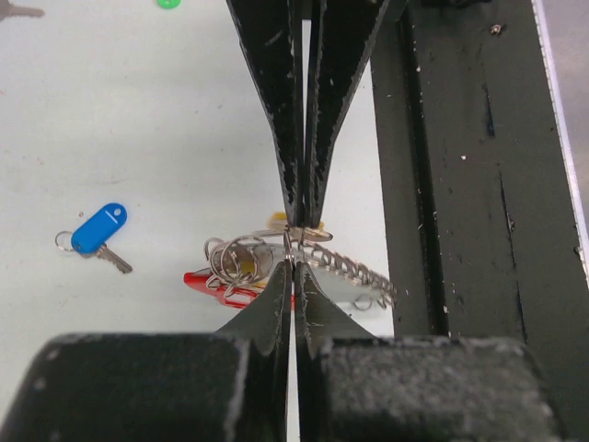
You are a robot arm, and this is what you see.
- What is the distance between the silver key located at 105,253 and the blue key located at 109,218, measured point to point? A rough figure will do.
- Straight line: 1 inch.
